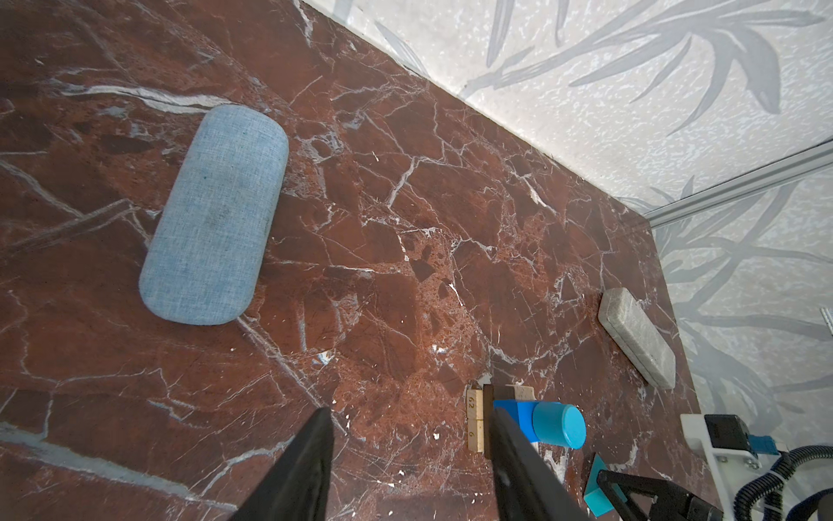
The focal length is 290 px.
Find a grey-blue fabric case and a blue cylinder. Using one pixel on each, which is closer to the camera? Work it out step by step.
Grey-blue fabric case: pixel (204, 259), depth ≈ 18.3 cm
Blue cylinder: pixel (559, 426), depth ≈ 23.2 cm
Depths: 18.3 < 23.2
Closer to the camera: grey-blue fabric case
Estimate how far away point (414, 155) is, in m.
0.357
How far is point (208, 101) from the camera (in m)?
0.248
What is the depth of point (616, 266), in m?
0.552
